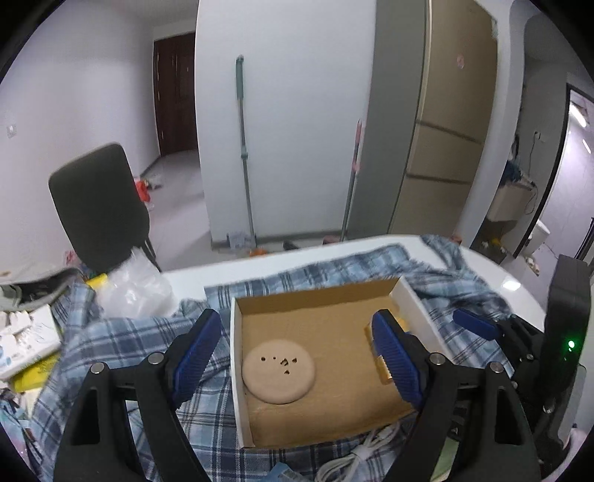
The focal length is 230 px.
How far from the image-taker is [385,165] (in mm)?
1043

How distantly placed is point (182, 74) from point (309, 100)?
2.984 meters

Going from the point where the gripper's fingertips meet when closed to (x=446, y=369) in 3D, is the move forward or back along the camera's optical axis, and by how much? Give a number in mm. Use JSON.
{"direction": "back", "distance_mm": 68}

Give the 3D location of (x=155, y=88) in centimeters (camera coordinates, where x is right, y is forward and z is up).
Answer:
(-224.2, 239.6, 257.1)

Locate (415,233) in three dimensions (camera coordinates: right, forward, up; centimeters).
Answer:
(64.9, 112.3, 9.3)

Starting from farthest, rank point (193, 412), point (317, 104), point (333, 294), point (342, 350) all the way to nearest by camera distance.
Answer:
point (317, 104)
point (333, 294)
point (342, 350)
point (193, 412)

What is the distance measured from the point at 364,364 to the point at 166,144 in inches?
161.97

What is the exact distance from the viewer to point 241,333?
27.0 cm

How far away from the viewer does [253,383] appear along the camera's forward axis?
208 mm

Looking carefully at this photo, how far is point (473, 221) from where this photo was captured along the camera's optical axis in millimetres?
1287

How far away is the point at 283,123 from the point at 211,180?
51.4 cm

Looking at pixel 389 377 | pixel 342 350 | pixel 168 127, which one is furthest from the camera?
pixel 168 127

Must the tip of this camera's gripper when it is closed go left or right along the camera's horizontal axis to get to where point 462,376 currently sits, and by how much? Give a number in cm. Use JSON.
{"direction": "right", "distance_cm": 6.1}

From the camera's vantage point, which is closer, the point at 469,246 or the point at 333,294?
the point at 333,294

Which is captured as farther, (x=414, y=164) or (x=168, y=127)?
(x=168, y=127)

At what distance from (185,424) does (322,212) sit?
56.04 inches

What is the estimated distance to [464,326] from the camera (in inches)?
6.87

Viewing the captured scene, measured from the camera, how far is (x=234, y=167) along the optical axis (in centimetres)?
117.5

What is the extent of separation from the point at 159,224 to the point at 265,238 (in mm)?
1024

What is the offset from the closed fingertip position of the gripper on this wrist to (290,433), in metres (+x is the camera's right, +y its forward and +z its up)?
(-0.006, 0.051, -0.156)

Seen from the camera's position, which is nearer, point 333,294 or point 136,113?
point 333,294

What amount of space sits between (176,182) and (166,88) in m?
1.826

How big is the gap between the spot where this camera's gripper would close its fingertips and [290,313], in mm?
180

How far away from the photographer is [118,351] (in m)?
0.170

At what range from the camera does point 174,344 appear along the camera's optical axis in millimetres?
80

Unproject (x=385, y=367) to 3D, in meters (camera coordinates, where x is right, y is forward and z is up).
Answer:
(0.105, 0.230, -0.139)

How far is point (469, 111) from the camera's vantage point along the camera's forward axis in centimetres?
67.6
